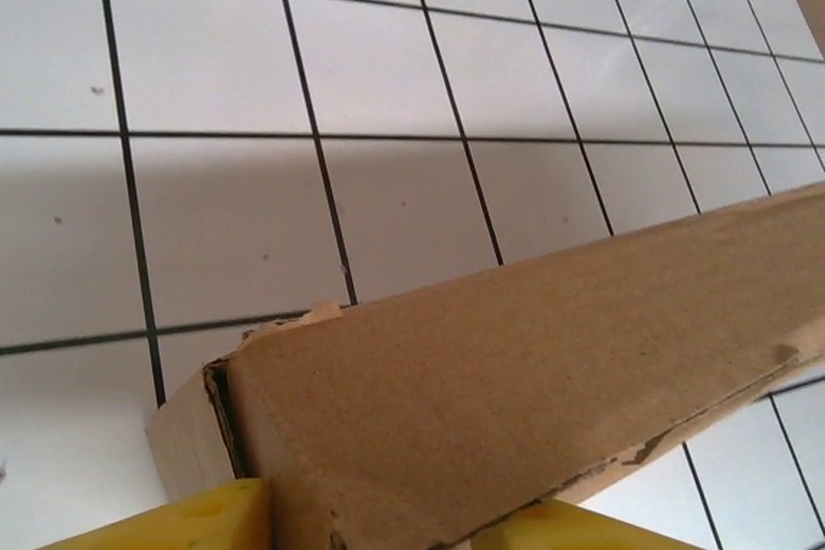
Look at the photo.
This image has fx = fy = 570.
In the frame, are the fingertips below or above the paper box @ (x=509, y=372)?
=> below
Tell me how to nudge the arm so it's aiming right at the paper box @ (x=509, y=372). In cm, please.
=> 2.3 to the right, then 1.9 up
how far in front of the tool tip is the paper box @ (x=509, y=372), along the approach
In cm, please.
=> 1.2
